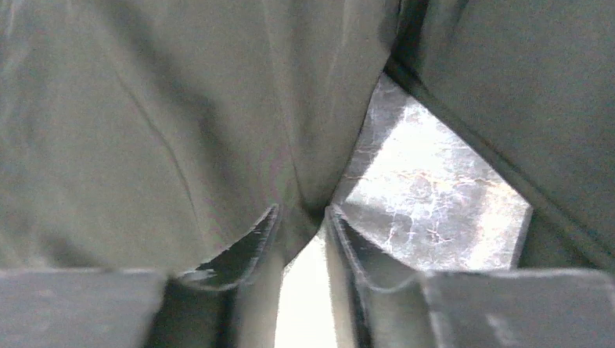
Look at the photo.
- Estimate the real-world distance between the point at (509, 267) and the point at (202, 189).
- I'd say 145 mm.
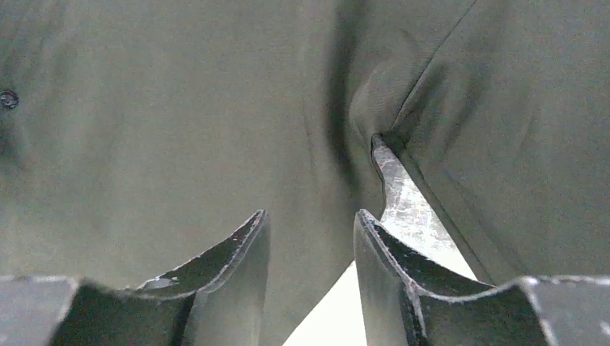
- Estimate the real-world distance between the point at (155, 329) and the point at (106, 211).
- I'd say 226 mm.
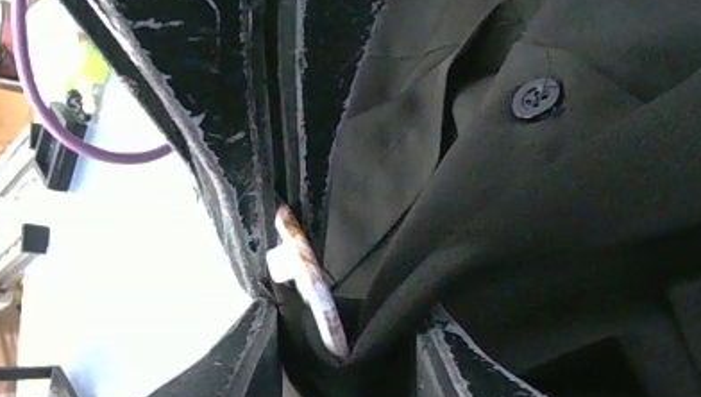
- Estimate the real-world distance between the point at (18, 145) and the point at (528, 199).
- I'd say 754 mm.
